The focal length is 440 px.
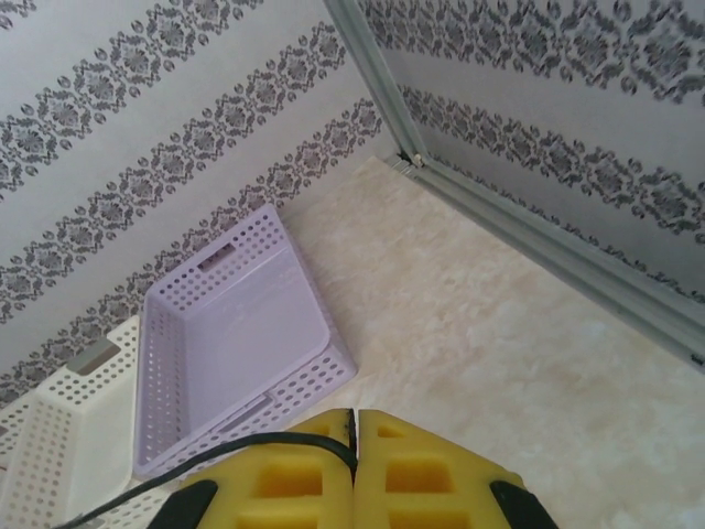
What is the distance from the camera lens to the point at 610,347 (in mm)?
377

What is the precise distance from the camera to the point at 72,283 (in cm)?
68.4

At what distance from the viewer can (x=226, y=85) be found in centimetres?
63.3

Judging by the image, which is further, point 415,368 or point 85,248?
point 85,248

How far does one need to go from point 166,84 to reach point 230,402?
44.6 centimetres

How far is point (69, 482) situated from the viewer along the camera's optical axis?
608 millimetres

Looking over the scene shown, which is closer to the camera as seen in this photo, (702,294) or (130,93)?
(702,294)

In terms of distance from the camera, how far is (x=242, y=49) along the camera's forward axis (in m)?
0.617

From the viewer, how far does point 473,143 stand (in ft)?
1.968

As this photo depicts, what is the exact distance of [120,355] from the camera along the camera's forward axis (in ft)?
2.227

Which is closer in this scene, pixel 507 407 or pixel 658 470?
pixel 658 470

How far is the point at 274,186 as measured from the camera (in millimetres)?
739

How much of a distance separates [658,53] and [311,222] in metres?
0.544

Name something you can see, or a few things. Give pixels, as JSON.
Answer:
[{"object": "gripped black cable", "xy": [282, 439]}]

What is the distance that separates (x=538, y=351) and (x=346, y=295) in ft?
0.850

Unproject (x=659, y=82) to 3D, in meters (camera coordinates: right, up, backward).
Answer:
(0.210, 0.128, -0.293)

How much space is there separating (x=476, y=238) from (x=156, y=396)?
450 millimetres

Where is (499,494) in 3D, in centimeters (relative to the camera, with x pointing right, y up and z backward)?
(2.1, -3.2, -6.1)
